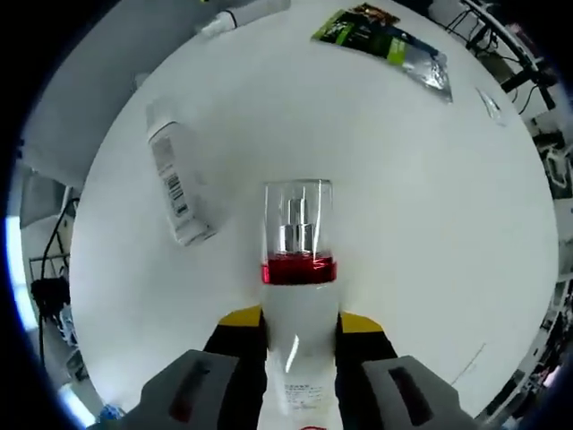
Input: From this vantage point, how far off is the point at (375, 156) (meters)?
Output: I'd estimate 0.12 meters.
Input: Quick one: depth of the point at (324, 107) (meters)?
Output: Around 0.12 meters.
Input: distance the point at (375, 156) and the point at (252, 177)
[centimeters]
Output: It's about 9 centimeters.
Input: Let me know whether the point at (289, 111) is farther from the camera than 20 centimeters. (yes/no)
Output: No
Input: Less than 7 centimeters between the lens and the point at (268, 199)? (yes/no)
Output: No
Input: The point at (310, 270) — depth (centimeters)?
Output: Depth: 8 centimeters.
